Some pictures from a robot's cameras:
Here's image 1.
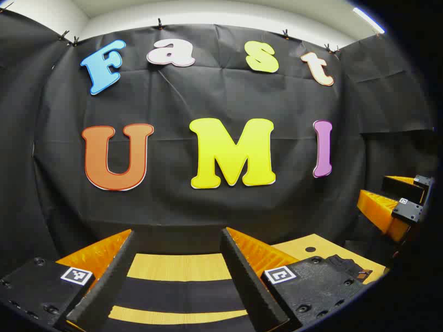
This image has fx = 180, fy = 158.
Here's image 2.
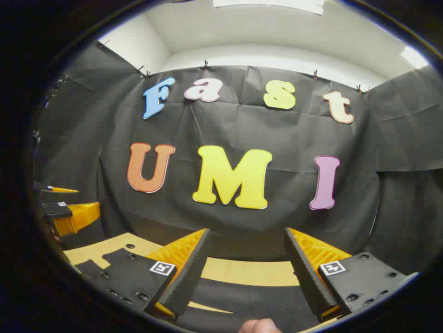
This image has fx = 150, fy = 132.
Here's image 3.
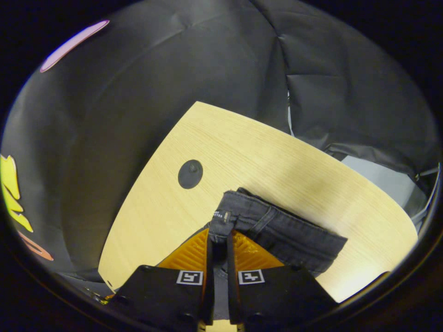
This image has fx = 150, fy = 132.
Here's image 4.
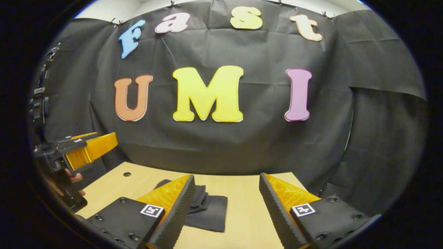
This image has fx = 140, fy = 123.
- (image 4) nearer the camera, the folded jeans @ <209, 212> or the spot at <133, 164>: the folded jeans @ <209, 212>
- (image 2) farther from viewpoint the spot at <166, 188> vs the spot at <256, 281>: the spot at <166, 188>
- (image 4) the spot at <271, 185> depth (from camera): 11.1 cm
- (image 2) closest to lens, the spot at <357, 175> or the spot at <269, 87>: the spot at <357, 175>
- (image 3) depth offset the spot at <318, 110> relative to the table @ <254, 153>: 32.1 cm
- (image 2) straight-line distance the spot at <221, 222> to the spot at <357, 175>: 78.8 cm
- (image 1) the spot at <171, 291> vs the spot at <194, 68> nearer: the spot at <171, 291>
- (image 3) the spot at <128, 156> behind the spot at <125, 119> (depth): 5.3 cm
